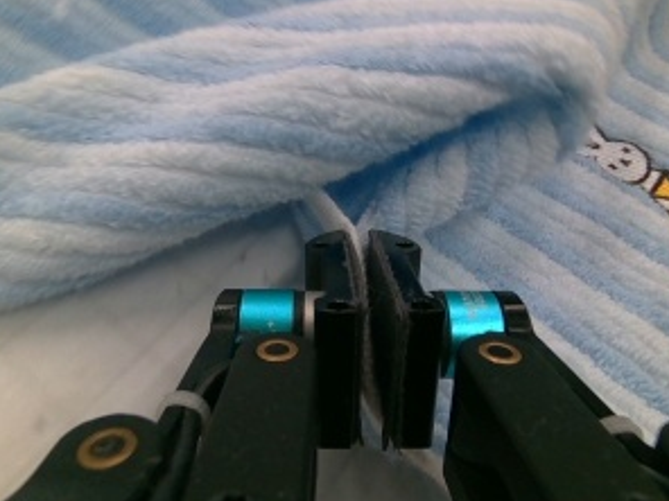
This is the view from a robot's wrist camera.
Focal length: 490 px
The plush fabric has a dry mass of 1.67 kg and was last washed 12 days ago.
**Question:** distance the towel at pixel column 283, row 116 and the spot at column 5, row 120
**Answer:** 0.054 meters

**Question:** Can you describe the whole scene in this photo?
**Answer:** A black robotic gripper with shiny turquoise parts reaches in from the bottom and holds the edge of a soft, ridged fabric. The fabric is light blue and white, with part of a cartoon character visible at the right. A pale, smooth surface shows at the lower left.

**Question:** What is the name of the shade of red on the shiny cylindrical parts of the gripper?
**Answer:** The shiny cylindrical parts are turquoise blue, not red.

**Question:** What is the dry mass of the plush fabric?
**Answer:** The plush fabric has a dry mass of 1.67 kg.

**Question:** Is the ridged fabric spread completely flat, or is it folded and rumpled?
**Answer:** It is folded and rumpled, with a thick fold across the upper part of the view.

